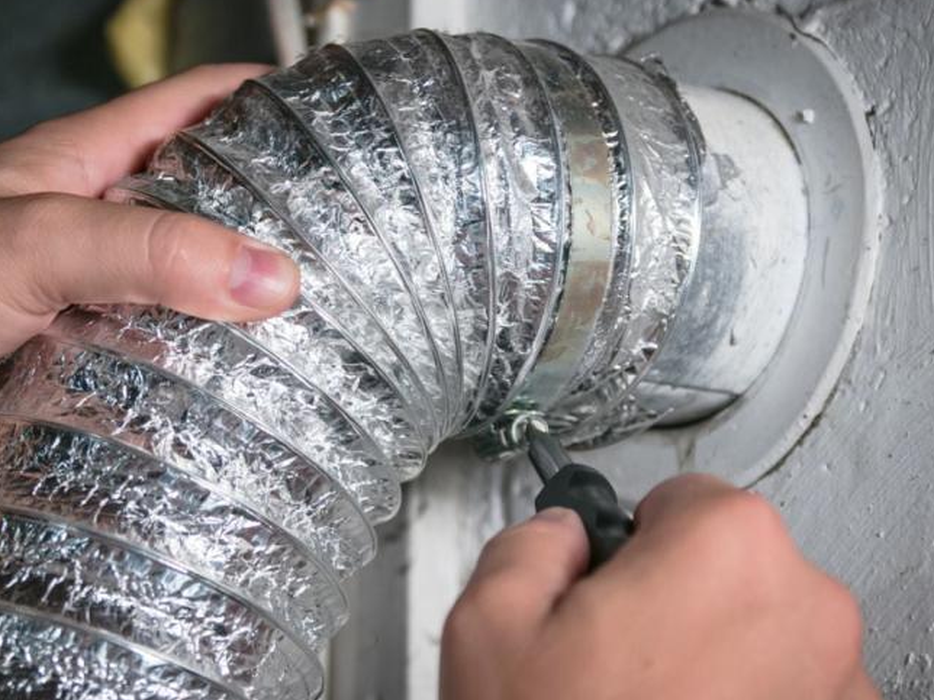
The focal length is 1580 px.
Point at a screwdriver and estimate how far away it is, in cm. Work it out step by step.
Location: (577, 493)
Edge pixels: (524, 421), (620, 547)
Size in pixels = √((620 - 524)² + (547 - 421)²) = 158 px
Physical size ≈ 4.5 cm
Distance from the camera = focal length · physical size / size in pixels = 1580 · 4.5 / 158 = 45.0 cm
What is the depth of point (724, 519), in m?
0.399
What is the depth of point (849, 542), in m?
0.488
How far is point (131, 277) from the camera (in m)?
0.435
